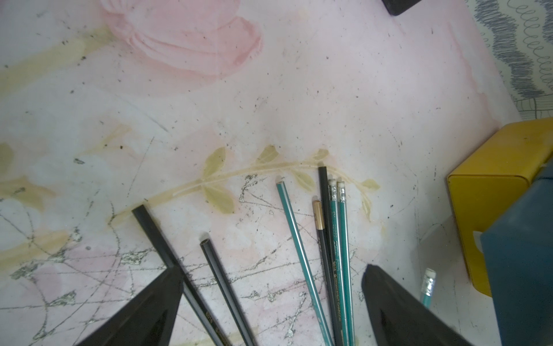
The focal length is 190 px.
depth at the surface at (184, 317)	5.6 inches.
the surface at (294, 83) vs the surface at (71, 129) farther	The surface at (294, 83).
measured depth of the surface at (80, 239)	4.7 inches.
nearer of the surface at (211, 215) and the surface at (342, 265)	The surface at (211, 215).
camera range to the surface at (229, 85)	6.1 inches.
